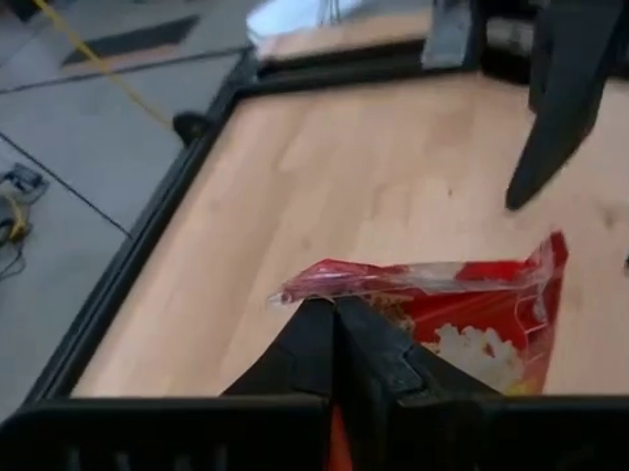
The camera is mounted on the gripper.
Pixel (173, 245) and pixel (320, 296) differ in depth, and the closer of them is pixel (320, 296).
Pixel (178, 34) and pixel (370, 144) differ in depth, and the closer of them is pixel (370, 144).
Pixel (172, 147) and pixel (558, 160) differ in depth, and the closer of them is pixel (558, 160).
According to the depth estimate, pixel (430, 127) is 48.5 cm from the camera.
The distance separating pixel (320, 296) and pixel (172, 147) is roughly 233.4 cm.
